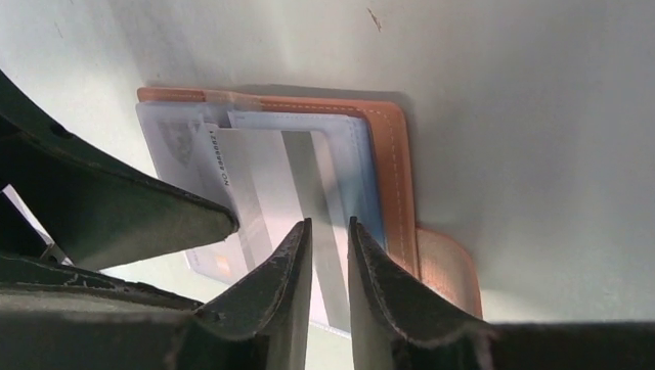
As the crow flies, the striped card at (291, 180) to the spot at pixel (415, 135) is 5.2 centimetres.
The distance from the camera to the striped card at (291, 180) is 15.9 centimetres.
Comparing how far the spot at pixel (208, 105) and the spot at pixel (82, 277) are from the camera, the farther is the spot at pixel (208, 105).
